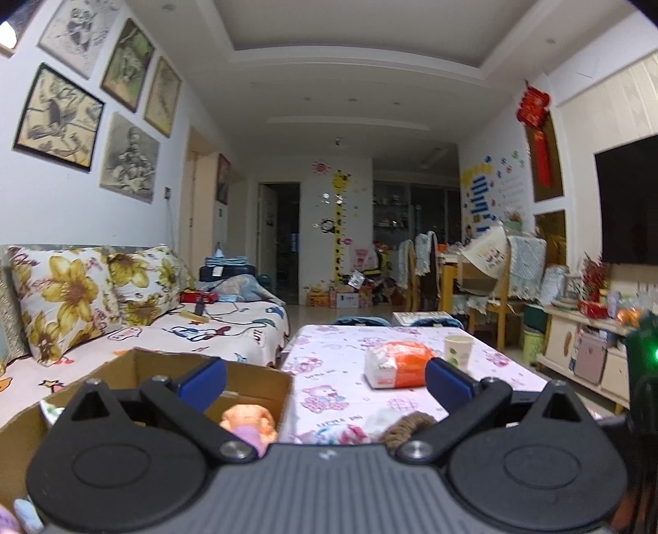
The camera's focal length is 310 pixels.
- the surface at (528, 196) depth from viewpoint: 1.830 m.
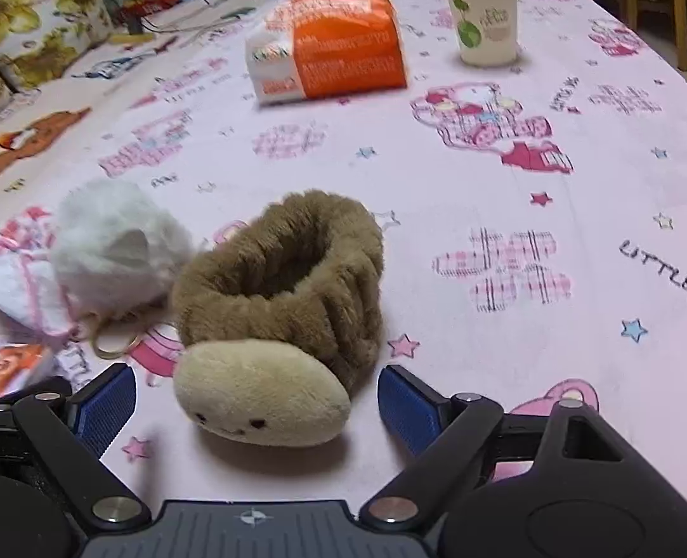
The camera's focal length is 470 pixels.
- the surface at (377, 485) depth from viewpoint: 0.123 m.
